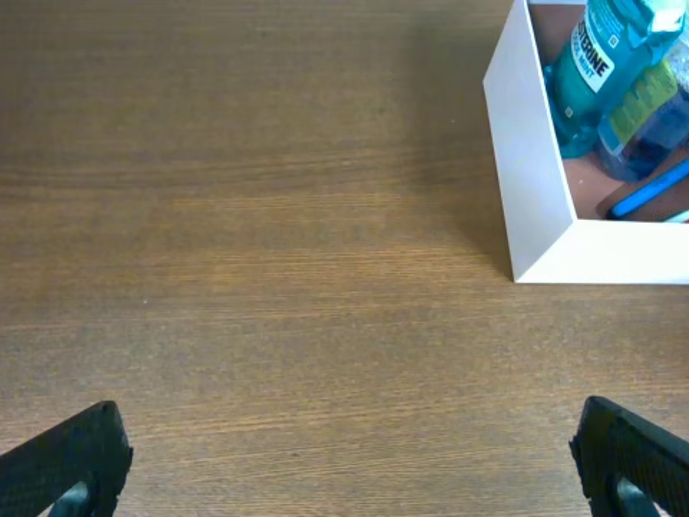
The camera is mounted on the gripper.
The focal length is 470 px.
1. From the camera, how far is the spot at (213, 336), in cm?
30.9
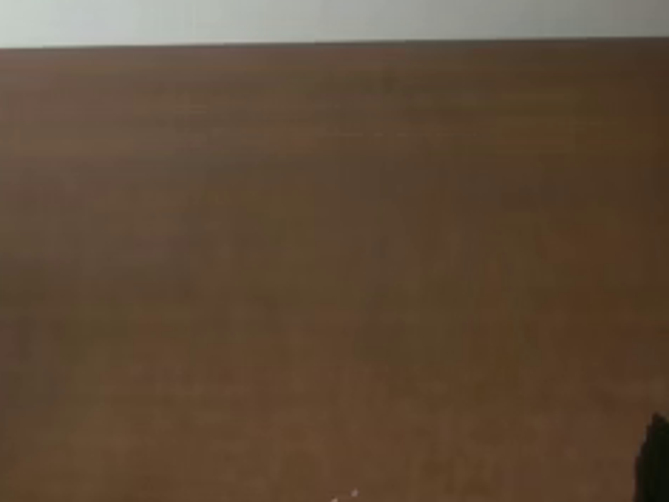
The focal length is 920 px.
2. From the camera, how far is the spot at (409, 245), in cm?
43.8
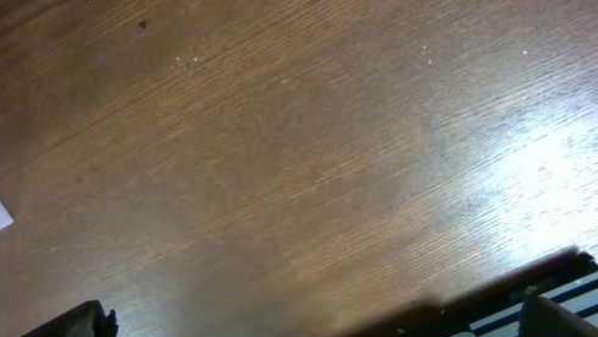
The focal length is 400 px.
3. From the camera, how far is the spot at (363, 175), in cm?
28.0
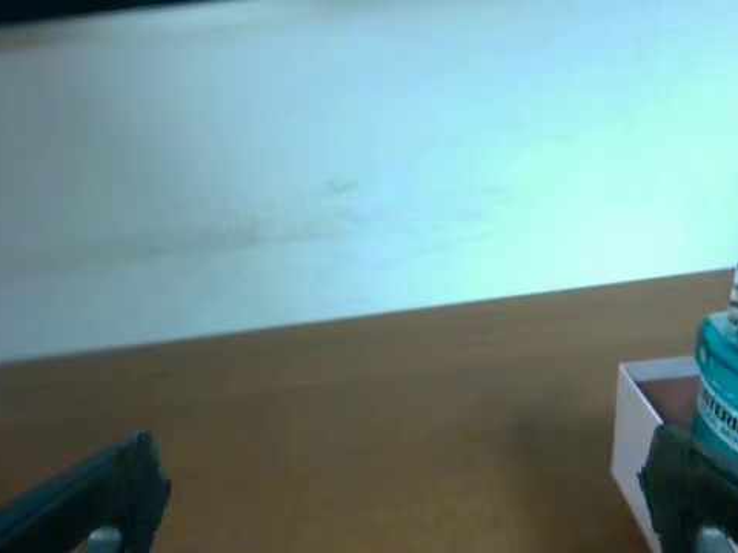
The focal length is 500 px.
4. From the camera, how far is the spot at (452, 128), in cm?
57.3
